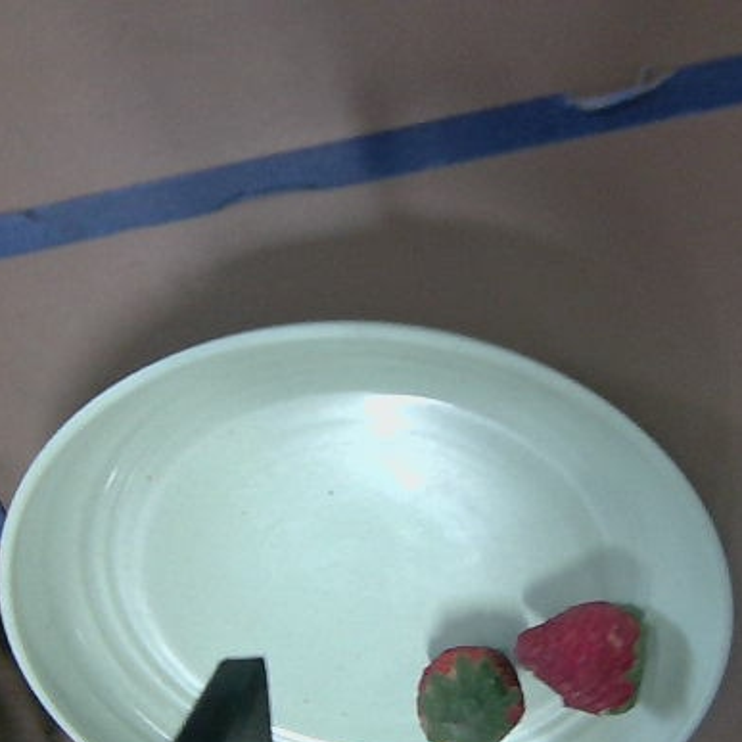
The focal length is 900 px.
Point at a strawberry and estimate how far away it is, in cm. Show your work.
Pixel: (585, 652)
Edges: (516, 657), (643, 657)
Apparent size = 643 − 516 = 127 px
True size ≈ 3.6 cm
Distance = focal length × true size / apparent size = 900 × 3.6 / 127 = 25.5 cm
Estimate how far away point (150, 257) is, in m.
0.210
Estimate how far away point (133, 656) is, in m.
0.269
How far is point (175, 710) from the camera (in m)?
0.281
